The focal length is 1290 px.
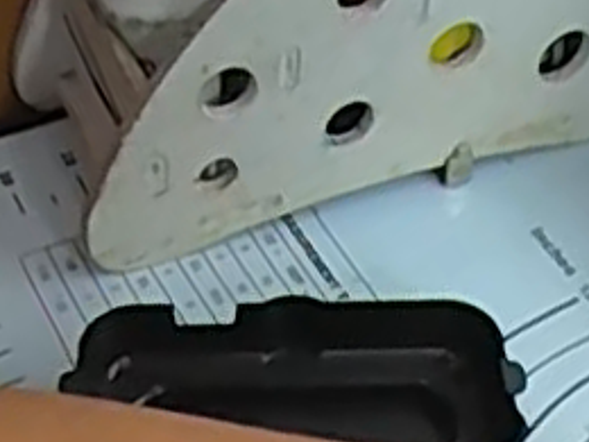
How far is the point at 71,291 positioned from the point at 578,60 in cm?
16.9

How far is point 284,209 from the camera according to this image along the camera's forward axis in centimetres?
38.8

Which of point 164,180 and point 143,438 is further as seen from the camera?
point 164,180

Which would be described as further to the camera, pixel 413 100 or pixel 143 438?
pixel 413 100

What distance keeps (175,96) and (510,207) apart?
0.437 feet

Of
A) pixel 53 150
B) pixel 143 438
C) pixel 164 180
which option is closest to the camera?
pixel 143 438

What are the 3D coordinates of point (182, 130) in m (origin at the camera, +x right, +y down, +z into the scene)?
(-0.030, -0.024, 0.351)

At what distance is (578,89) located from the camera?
0.407 metres

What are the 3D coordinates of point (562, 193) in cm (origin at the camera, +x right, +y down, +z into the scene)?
(8.7, -0.9, 41.4)

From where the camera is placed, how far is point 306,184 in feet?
1.260

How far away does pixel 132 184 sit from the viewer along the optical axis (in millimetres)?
356

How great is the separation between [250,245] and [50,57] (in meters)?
0.085

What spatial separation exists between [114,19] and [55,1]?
44 millimetres

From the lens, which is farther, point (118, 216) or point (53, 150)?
point (53, 150)

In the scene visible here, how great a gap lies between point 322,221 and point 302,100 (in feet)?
0.166

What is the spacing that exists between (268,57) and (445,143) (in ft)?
0.258

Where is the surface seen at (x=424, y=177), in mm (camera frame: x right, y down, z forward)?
(41, -13, 404)

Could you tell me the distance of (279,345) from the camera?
0.345m

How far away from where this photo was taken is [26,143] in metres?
0.410

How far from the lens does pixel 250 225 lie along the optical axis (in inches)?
15.22

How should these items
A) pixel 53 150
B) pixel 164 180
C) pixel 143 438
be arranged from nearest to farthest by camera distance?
pixel 143 438, pixel 164 180, pixel 53 150

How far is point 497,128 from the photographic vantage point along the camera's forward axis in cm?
40.3

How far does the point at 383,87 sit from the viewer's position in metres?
0.370
